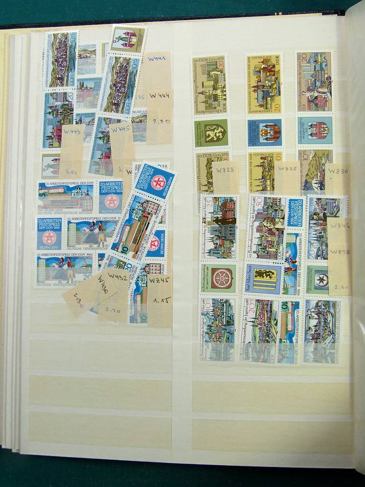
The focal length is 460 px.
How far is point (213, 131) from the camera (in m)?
0.304
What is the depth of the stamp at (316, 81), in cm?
30.5
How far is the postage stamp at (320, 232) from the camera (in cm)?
29.7
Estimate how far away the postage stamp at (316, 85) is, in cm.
30.5
